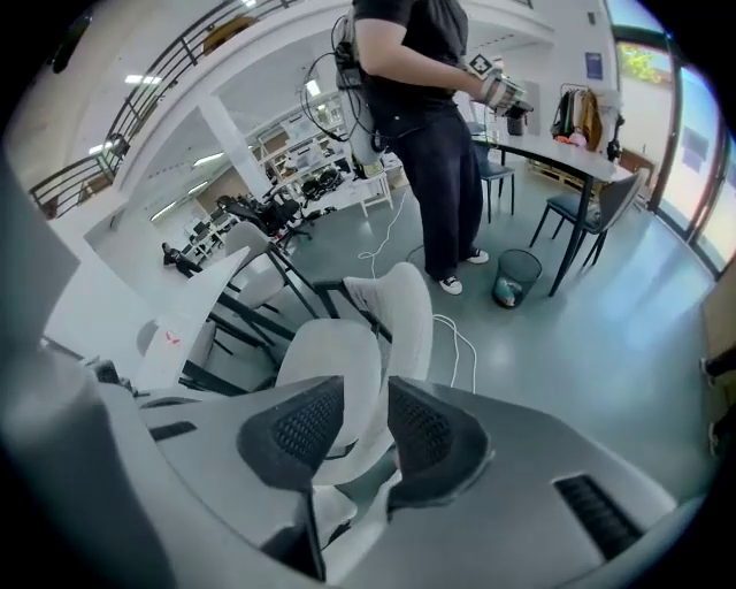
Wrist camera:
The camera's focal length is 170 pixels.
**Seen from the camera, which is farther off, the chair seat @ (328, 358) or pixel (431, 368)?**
pixel (431, 368)

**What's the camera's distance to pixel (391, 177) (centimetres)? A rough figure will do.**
Roughly 258 cm.

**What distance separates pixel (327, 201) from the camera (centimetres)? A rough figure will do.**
Its depth is about 294 cm.

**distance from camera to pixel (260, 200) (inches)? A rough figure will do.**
About 84 in from the camera.

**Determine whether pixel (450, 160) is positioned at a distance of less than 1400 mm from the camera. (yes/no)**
yes

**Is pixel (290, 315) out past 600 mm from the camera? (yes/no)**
yes

